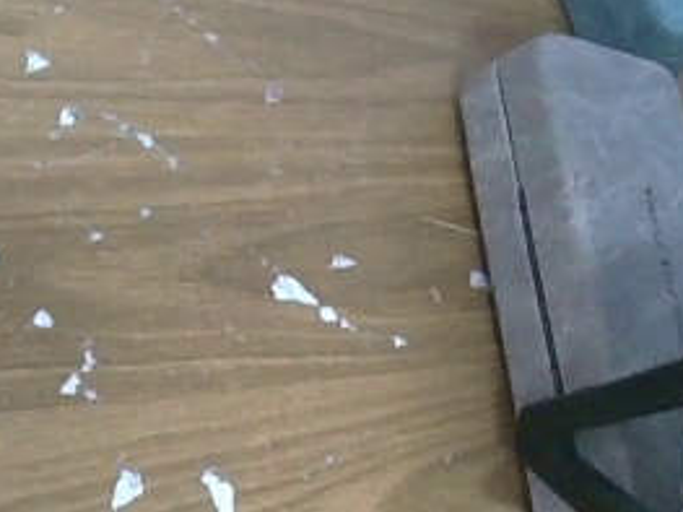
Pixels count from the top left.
Say the depth of the spot at [240, 313]. Roughly is fine.
That's 25 centimeters.

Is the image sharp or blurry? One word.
Blurry

Distance of the spot at [507, 367] from the lens? Roughly is fine.
Approximately 30 centimeters.

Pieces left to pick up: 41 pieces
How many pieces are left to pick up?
There are 41 pieces left to pick up.

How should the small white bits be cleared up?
Sweep them gently together and collect them, rather than picking up each tiny piece.

closer to camera: the spot at [307, 24] or the spot at [86, 284]?
The closer one is the spot at [86, 284].

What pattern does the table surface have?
It has a brown wood grain pattern with streaky lines.

i need the depth for the case @ [588, 243]
Roughly is fine.
Around 28 centimeters.

